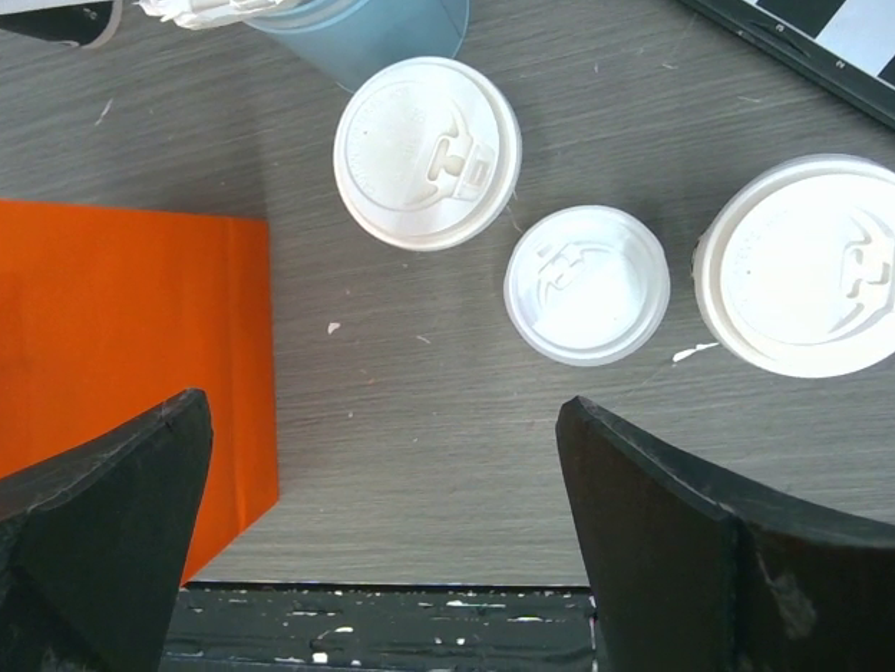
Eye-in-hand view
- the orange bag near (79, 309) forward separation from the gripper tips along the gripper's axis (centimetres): 9.9
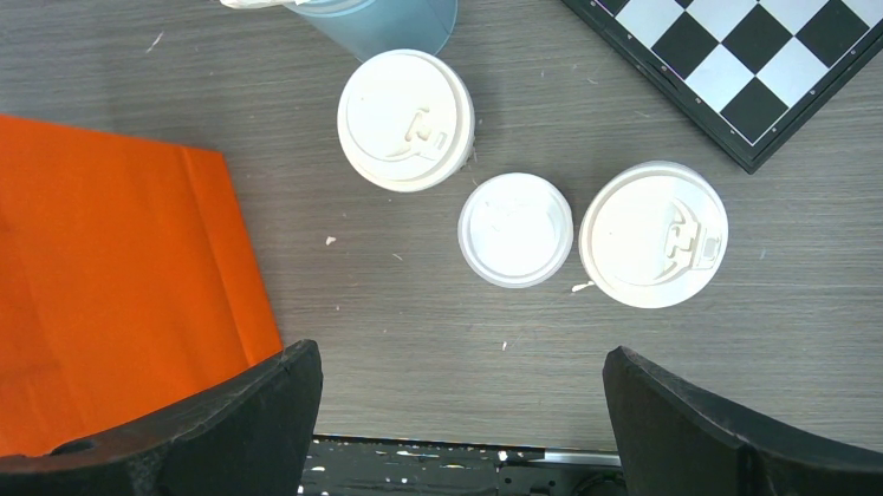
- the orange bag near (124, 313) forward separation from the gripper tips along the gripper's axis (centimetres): 11.7
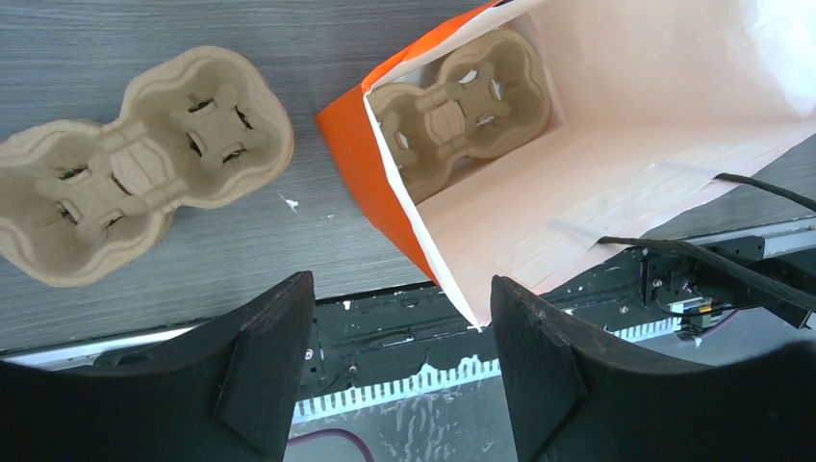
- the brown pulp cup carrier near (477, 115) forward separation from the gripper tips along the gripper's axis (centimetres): 29.2
